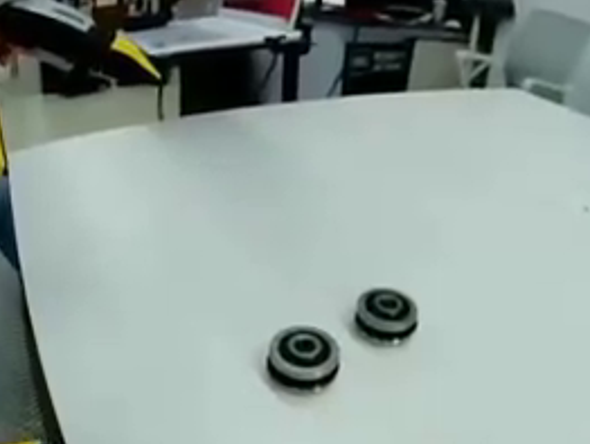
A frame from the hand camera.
Pixel (309,391) appears at a camera distance of 11 inches.
The estimated depth of pixel (453,57) from the camera is 94 inches.
Comparing how far pixel (417,61) and pixel (543,95) are from the camera, the nearer is pixel (543,95).
